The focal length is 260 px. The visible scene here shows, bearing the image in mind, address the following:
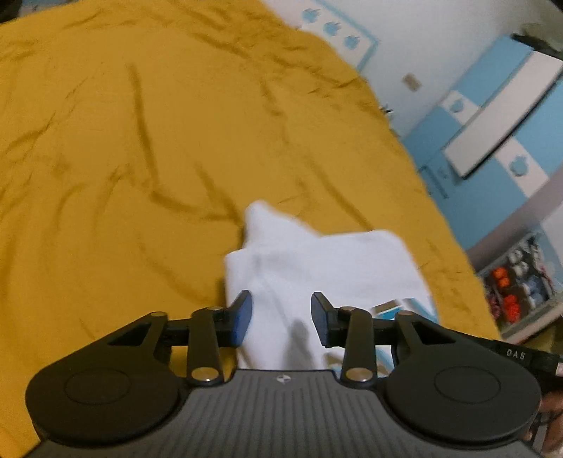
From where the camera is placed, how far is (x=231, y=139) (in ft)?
1.130

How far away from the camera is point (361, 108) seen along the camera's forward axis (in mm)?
1062

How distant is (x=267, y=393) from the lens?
0.056 m

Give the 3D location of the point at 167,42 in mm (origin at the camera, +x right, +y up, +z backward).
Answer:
(-290, 496, -488)

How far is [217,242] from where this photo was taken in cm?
22.3

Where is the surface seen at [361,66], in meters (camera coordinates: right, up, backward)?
(0.577, 1.220, -1.545)

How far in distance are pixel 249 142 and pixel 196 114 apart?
3.55 inches

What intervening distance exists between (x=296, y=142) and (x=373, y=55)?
66.62 inches

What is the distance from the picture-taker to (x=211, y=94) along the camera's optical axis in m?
0.401

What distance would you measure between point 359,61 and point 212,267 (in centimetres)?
193.1

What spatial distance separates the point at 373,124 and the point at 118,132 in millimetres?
988

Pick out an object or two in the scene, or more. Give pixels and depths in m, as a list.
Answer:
- wrinkled yellow sheet (141, 141): 0.246 m

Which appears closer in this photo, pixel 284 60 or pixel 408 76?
pixel 284 60

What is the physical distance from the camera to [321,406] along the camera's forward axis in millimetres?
51

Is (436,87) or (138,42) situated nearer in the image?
(138,42)

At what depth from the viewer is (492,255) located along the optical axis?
140.6 centimetres

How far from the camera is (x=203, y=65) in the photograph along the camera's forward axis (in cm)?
48.1

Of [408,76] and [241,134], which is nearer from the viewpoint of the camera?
[241,134]
